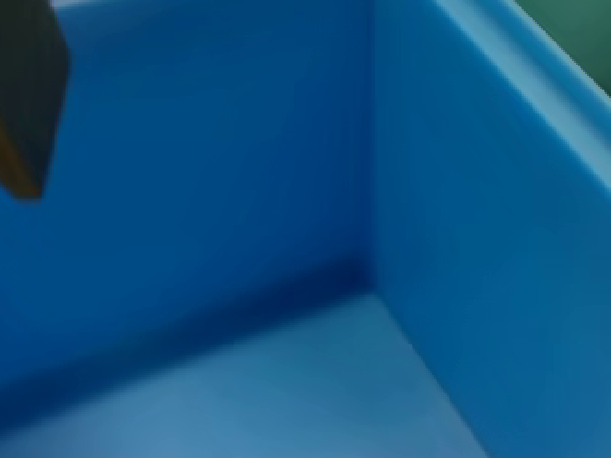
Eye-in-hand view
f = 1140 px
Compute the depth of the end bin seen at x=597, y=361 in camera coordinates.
I'd estimate 235 mm.
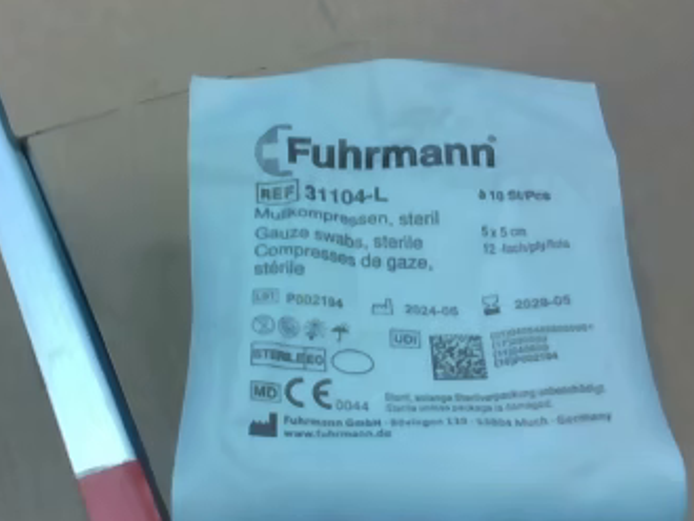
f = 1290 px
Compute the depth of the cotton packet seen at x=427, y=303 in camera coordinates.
I'd estimate 206 mm.
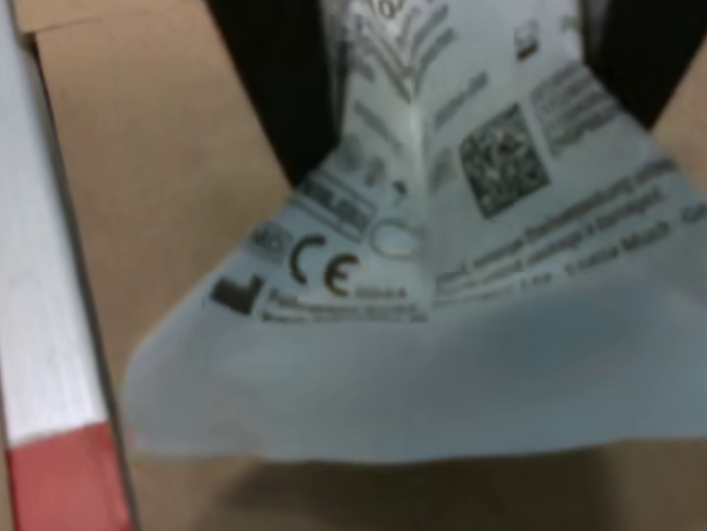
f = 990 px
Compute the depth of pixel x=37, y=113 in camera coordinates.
I'd estimate 156 mm.
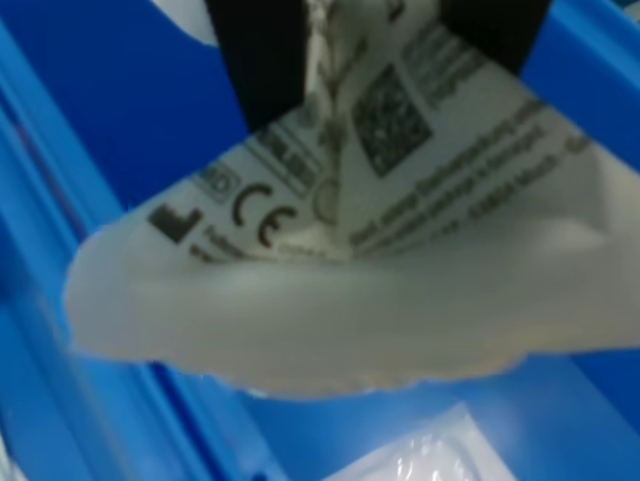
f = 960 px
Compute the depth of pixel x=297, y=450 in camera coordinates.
I'd estimate 321 mm.
